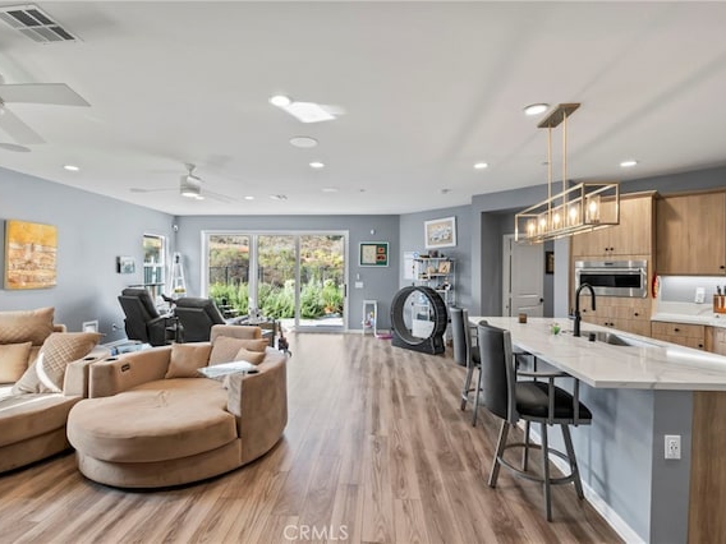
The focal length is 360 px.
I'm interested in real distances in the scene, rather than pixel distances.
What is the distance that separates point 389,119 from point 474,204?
3486mm

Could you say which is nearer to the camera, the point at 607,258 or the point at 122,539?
the point at 122,539

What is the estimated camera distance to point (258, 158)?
155 inches

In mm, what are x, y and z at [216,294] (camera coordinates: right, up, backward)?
(-3408, -518, -8263)

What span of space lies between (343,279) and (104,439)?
6.12 meters

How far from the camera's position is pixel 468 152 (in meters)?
3.76

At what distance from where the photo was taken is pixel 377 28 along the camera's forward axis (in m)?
1.82

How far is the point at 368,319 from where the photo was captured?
796 cm

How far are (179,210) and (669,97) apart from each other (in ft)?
25.4

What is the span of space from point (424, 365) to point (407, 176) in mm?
2726

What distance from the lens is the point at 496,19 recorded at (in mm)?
1766

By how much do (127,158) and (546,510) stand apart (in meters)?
4.88

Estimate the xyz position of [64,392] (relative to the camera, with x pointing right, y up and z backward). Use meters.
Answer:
(-2.37, -0.96, -2.78)

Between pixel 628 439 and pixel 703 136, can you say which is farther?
pixel 703 136

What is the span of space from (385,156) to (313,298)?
485 cm

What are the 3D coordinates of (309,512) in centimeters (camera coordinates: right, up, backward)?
(-31, -141, -210)

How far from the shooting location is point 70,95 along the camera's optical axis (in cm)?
187

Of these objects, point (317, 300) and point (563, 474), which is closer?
point (563, 474)

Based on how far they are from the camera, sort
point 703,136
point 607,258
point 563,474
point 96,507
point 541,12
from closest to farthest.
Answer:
point 541,12 < point 96,507 < point 563,474 < point 703,136 < point 607,258

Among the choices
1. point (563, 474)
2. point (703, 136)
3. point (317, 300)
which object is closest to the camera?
point (563, 474)

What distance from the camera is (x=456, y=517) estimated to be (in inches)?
82.5

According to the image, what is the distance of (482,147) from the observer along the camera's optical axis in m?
3.60

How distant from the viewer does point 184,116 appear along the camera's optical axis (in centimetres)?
283
